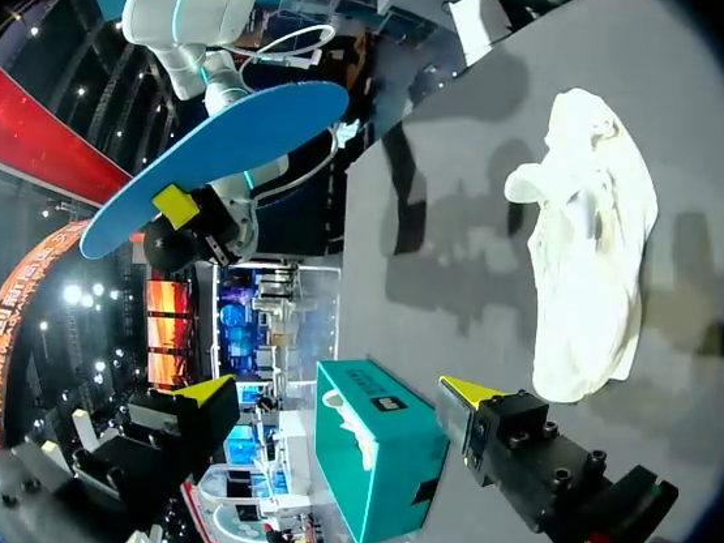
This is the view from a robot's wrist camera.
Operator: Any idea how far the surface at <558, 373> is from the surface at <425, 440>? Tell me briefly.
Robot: 0.29 m
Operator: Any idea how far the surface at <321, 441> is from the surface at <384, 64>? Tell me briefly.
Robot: 3.45 m
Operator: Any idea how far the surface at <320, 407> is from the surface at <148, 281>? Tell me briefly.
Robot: 7.09 m
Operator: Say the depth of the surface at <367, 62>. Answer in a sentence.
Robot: That's 2.99 m.
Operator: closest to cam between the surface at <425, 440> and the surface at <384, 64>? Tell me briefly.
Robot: Going with the surface at <425, 440>.
